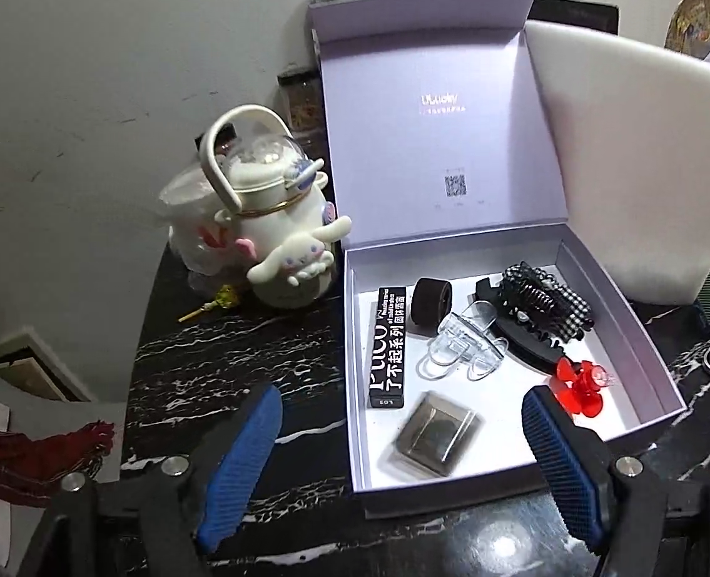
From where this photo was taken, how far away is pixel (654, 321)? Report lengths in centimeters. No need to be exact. roughly 29 centimeters
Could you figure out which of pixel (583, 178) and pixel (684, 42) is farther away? pixel (684, 42)
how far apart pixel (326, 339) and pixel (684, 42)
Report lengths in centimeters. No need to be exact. roughly 72 centimeters
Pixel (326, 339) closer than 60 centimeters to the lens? yes
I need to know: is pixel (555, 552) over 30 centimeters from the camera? no
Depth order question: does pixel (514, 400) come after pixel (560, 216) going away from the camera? no
